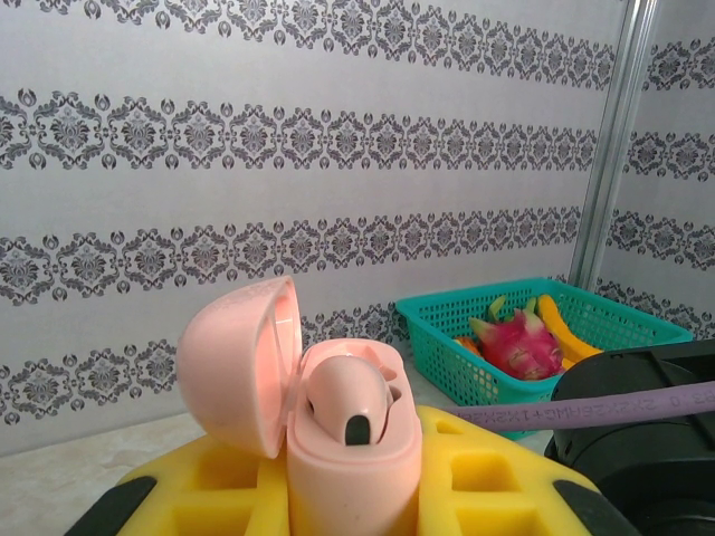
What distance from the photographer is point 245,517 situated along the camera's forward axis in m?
0.059

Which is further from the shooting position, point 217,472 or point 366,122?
point 366,122

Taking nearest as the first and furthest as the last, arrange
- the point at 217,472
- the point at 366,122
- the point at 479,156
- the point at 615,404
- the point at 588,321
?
the point at 217,472 < the point at 615,404 < the point at 366,122 < the point at 479,156 < the point at 588,321

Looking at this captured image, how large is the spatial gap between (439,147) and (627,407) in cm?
54.8

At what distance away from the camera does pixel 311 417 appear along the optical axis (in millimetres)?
70

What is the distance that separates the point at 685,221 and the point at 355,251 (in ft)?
1.774

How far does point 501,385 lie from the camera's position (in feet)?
1.600

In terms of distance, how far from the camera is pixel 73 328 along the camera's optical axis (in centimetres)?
46.7

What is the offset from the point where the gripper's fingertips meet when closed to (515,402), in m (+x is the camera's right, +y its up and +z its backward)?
(0.182, -0.110, -0.390)

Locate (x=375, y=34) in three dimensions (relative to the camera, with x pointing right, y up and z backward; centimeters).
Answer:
(3.2, 29.1, -53.4)

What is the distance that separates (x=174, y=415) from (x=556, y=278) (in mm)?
706

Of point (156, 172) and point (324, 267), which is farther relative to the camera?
point (324, 267)

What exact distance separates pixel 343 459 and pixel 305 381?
1.9 centimetres

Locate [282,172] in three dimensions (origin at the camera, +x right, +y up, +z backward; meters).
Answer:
(-0.082, 0.119, -0.529)

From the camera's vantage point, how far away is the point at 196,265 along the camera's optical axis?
1.678 feet

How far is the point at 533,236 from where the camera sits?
77.6 cm

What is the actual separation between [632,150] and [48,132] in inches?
33.54

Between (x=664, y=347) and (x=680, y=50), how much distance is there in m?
0.744

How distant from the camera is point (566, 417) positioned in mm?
130

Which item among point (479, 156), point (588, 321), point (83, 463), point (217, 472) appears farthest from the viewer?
point (588, 321)

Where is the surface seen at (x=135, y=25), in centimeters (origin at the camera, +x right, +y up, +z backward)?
(-20.6, 23.7, -41.8)

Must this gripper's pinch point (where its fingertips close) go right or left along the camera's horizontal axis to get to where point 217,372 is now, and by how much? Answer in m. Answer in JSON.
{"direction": "left", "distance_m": 0.020}

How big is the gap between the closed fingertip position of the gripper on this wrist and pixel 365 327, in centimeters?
56.5

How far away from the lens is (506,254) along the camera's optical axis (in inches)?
29.86

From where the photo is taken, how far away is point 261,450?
0.067 m

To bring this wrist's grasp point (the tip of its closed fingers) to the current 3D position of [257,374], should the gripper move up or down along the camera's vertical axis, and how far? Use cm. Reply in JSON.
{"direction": "up", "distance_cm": 1.9}

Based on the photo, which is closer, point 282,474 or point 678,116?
point 282,474
